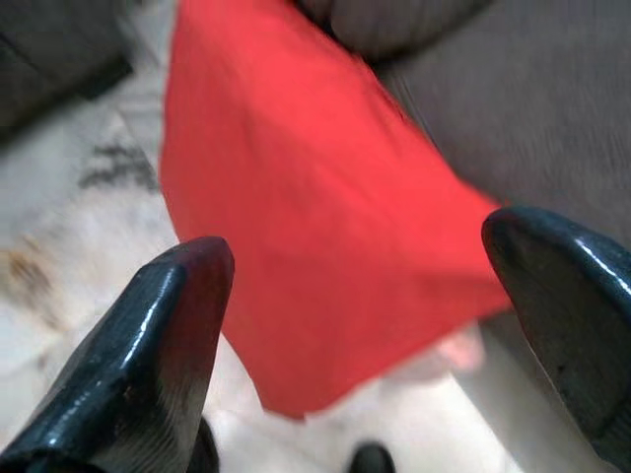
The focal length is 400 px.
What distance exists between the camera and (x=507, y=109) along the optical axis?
294mm

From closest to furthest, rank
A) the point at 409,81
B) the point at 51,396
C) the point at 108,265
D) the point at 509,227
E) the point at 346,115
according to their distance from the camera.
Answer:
the point at 51,396
the point at 509,227
the point at 346,115
the point at 409,81
the point at 108,265

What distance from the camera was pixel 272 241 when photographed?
0.31 m

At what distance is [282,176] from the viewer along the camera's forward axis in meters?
0.28

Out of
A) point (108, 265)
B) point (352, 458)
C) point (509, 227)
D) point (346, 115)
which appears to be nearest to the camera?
point (509, 227)

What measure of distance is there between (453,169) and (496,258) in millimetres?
218

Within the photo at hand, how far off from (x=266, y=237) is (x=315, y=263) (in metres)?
0.05

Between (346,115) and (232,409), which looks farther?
(232,409)

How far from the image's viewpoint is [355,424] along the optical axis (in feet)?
2.08

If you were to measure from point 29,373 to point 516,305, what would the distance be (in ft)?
3.06

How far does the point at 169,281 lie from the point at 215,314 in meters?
0.03

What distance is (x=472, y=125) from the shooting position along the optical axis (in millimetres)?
302

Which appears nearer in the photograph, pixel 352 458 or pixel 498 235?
pixel 498 235

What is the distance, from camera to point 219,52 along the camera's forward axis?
1.022 feet

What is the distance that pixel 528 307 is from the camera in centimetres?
8.8

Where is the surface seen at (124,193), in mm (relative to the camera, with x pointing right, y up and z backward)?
(-401, 77, -848)

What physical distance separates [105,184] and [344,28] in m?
0.75

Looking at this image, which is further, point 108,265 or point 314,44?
point 108,265

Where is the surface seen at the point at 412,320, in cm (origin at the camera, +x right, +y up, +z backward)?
(6.9, -6.3, -27.5)

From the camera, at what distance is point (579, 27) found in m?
0.29

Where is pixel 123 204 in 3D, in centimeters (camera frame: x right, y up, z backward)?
(-40.0, 5.4, -84.1)

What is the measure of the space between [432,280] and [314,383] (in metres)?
0.18

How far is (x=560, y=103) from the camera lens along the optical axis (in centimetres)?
28.1
